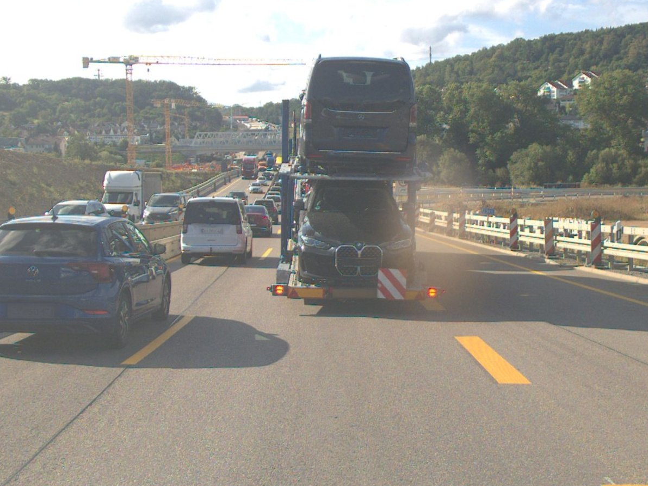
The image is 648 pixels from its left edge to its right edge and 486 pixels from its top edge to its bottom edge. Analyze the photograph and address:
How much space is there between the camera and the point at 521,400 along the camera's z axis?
725 cm

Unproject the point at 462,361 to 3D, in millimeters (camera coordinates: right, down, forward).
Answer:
(1444, 1176, 9191)

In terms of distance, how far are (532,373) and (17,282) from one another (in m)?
5.21

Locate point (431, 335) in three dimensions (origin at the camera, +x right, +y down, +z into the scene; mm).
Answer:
(1344, 1099, 10992)

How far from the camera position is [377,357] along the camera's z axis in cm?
929

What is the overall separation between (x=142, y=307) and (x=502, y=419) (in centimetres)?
528

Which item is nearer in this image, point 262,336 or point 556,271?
point 262,336

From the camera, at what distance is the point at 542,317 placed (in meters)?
12.9

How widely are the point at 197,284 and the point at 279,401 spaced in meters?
11.4

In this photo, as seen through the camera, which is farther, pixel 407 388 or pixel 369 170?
pixel 369 170

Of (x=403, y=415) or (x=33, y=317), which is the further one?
(x=33, y=317)

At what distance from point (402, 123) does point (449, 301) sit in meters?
3.37

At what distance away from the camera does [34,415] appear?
6721 millimetres

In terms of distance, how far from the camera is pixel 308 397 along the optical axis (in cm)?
735

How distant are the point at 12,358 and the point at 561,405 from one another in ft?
18.0

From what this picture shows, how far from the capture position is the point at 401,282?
42.3ft

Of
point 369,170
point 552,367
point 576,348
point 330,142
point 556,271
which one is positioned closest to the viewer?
point 552,367

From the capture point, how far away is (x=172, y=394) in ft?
24.6

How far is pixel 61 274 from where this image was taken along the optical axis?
356 inches

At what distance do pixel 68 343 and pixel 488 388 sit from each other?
4611 millimetres

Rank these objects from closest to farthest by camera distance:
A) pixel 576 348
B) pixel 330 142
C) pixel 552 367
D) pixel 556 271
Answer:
pixel 552 367
pixel 576 348
pixel 330 142
pixel 556 271

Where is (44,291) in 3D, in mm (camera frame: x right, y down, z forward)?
(-2859, 478, 9066)

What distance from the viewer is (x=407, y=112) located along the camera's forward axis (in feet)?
44.0
